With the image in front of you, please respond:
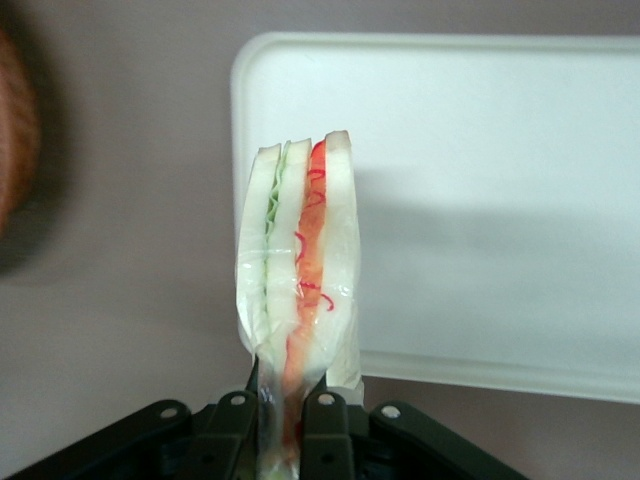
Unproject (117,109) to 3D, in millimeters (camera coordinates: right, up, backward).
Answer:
(-162, 107, -305)

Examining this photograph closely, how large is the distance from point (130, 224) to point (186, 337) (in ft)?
0.375

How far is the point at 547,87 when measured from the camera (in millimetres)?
267

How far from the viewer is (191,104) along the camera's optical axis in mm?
299

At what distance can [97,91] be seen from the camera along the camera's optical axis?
302mm

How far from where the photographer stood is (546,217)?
291 mm

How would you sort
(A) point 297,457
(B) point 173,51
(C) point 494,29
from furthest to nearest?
(B) point 173,51, (C) point 494,29, (A) point 297,457

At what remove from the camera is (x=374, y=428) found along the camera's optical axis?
0.107 m

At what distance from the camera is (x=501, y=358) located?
0.328 metres

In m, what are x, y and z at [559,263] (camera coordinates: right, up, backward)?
(0.184, -0.014, -0.299)

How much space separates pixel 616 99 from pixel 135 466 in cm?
33.7

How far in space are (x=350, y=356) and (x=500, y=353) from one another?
0.217 meters

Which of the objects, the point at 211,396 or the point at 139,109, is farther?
the point at 211,396

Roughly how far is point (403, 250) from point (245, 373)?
0.188 metres

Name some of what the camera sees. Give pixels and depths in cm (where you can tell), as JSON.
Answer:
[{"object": "reddish-brown wicker basket", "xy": [12, 131]}, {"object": "sandwich", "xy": [299, 260], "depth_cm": 13.7}, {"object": "cream tray", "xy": [520, 150], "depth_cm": 28.0}]

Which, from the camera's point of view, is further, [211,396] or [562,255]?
[211,396]

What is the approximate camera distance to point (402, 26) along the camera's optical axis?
0.267 meters

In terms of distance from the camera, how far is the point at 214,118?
0.300 metres
